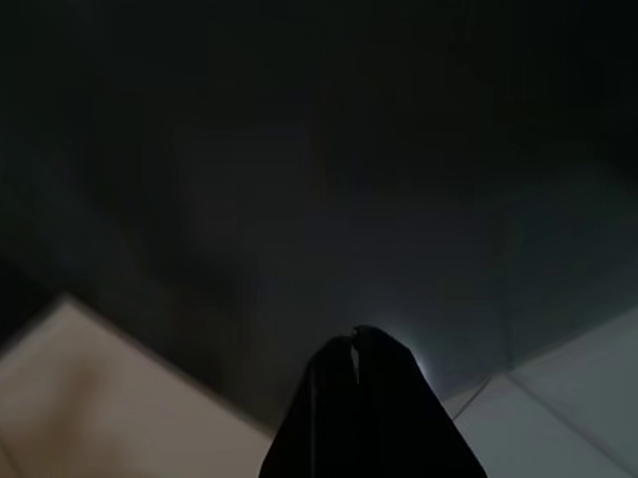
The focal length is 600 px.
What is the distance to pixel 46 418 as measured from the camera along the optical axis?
834mm

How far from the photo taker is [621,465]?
2.435 ft

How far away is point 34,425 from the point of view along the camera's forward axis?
2.729 feet

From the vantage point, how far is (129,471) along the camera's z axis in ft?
2.599

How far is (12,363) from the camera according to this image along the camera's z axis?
34.62 inches

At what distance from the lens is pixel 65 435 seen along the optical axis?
2.687ft

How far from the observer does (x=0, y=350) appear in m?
0.899

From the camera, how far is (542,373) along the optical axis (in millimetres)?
801
